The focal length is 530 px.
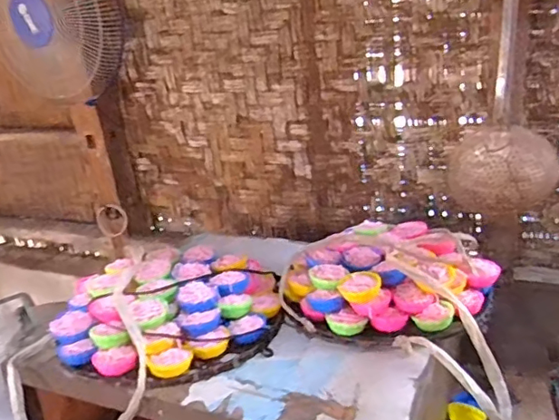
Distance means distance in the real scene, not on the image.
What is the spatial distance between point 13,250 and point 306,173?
1.109 m

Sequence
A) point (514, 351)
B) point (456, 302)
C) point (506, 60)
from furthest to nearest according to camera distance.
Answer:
point (514, 351) → point (506, 60) → point (456, 302)

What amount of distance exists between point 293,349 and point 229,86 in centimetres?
72.0

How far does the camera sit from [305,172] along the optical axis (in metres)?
1.288

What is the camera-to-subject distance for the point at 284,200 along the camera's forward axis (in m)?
1.345

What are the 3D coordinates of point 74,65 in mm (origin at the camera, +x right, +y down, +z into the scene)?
(-491, -346, 1292)

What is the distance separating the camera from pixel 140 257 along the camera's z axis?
93.3 cm

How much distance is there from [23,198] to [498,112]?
4.753 feet

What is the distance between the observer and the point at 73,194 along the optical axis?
165.0cm

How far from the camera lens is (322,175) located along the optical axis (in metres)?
1.273

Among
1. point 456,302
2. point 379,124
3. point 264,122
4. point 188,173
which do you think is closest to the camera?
point 456,302

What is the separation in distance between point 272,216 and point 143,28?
22.07 inches

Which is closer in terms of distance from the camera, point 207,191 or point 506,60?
point 506,60

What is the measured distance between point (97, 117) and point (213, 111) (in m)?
0.306

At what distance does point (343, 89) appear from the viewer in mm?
1157

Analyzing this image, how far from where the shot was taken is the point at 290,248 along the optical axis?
1.089 m

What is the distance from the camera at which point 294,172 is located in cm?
129.9

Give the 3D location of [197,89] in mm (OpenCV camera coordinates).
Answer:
(-202, -297, 1317)

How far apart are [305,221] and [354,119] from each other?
11.92 inches

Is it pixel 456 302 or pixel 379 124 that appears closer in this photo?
pixel 456 302

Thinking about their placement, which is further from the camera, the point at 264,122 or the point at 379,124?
the point at 264,122

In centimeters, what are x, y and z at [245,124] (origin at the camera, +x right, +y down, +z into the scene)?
(-8.1, -20.7, 130.0)

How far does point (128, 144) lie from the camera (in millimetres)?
1474
